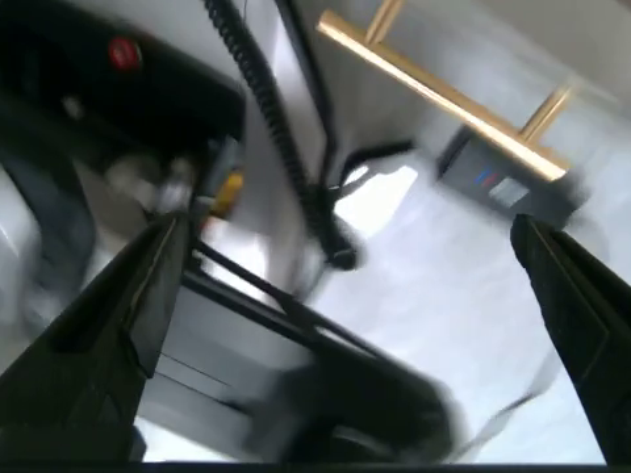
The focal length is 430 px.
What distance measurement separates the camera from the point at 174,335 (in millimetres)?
333

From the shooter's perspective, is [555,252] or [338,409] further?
[338,409]

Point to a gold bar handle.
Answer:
(442, 92)

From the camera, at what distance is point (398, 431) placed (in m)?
0.323

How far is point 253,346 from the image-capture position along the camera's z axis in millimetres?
321

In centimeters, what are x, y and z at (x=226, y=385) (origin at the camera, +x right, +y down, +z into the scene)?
(-7.2, 12.2, 35.1)

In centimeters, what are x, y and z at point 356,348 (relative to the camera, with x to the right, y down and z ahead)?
(3.1, 8.3, 31.6)

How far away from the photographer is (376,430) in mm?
328

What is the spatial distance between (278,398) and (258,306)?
0.278ft

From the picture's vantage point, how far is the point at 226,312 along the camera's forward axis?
1.015 feet

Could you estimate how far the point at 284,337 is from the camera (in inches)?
12.24

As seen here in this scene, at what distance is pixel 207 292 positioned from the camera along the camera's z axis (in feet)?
1.004

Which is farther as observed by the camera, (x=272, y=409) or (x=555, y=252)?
(x=272, y=409)

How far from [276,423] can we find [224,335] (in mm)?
96

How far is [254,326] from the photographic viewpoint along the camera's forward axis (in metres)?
0.311

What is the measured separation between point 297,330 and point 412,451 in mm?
131

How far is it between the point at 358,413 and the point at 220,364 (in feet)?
0.373
